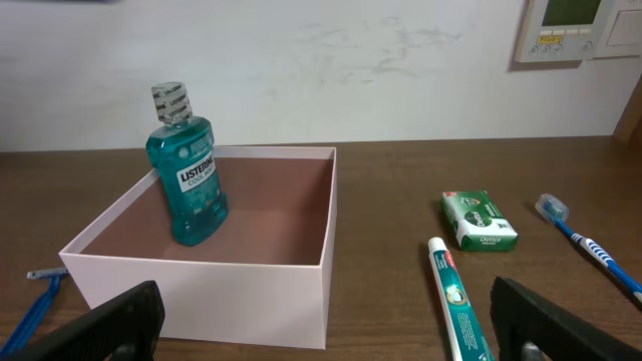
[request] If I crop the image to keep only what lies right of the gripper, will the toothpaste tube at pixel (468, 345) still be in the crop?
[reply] yes
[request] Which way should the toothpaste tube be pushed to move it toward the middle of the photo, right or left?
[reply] left
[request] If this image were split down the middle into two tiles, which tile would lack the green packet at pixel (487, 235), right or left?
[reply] left
